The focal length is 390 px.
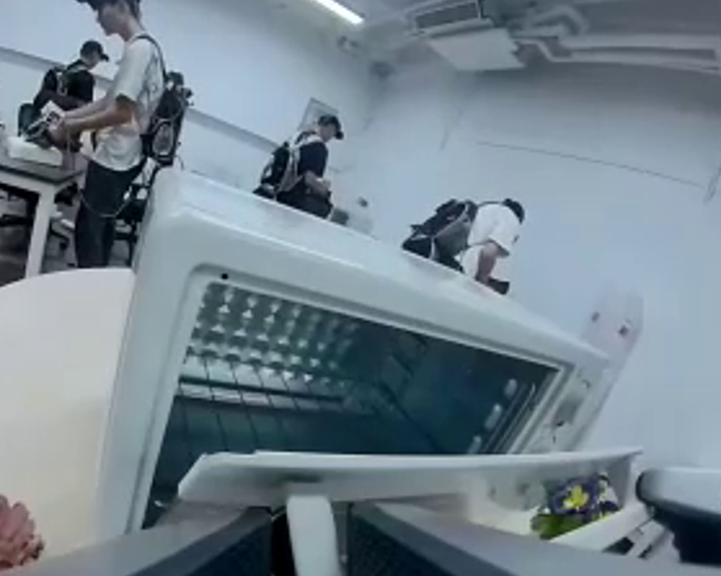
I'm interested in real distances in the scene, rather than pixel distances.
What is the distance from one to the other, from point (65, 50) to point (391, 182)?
12.944 feet

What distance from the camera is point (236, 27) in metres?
3.949

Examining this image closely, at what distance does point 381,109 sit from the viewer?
5.140 meters

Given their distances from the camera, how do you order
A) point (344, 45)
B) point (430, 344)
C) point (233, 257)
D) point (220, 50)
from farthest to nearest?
point (344, 45) > point (220, 50) > point (430, 344) > point (233, 257)

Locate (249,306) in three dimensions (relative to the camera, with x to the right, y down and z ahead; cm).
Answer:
(-13.0, 2.0, 44.4)

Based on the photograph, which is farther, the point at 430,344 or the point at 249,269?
the point at 430,344

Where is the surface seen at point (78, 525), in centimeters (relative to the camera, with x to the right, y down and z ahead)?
(-22.0, 18.9, 22.9)

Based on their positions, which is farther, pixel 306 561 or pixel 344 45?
pixel 344 45

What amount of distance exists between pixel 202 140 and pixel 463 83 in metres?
2.995

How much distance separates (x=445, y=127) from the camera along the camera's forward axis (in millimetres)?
4105

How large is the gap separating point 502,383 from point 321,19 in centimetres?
523.3

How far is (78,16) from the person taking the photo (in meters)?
3.086

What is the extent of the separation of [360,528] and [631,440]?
2.681 meters

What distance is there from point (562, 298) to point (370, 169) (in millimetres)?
3073

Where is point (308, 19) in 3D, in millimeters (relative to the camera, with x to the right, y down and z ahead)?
(-553, -3328, 4323)

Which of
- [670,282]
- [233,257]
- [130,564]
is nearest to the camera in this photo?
[130,564]

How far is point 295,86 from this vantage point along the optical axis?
14.963ft

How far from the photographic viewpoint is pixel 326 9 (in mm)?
4051

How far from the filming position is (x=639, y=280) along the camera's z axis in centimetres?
230.8

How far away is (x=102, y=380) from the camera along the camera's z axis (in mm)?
413

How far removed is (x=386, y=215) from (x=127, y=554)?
4.533 metres

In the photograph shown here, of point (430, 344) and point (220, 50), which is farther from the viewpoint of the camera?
point (220, 50)

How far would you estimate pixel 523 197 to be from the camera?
3.176 metres
